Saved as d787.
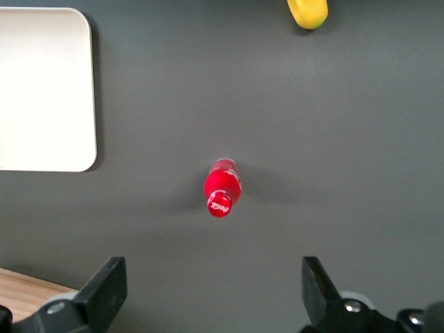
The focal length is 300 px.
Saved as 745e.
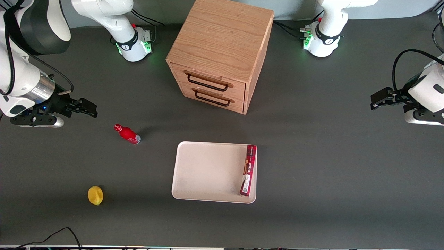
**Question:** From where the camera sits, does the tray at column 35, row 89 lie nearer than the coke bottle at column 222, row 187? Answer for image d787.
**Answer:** No.

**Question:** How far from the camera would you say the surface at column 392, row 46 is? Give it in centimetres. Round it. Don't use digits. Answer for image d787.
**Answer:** Forty-seven centimetres.

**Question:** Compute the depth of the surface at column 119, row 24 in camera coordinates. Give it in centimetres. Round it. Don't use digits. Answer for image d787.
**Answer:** Forty-eight centimetres.

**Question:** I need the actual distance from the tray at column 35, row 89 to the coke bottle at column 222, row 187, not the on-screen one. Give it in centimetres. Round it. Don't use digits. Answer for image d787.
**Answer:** Thirty-seven centimetres.

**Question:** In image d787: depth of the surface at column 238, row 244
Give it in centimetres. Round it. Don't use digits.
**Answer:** Fifty-four centimetres.

